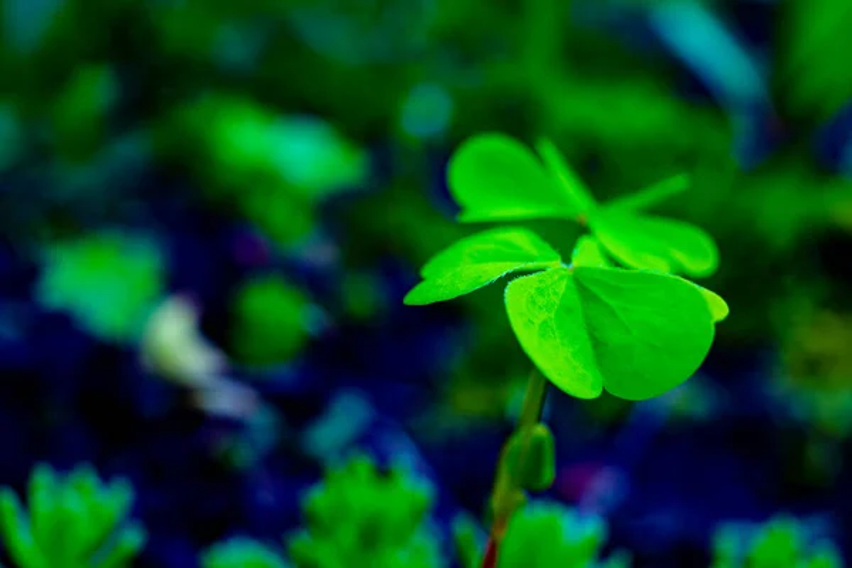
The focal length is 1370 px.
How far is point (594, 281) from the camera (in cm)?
9.8
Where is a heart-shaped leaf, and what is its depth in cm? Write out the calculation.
Position in the image: (611, 330)
Edge pixels: (509, 315), (712, 341)
Size in the image = sqrt((712 - 509)^2 + (341 - 315)^2) = 205 px
Actual size: about 1.4 cm
Distance = focal length * actual size / size in the image = 1370 * 1.4 / 205 = 9.4 cm
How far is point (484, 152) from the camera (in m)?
0.118
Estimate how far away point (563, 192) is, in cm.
11.7
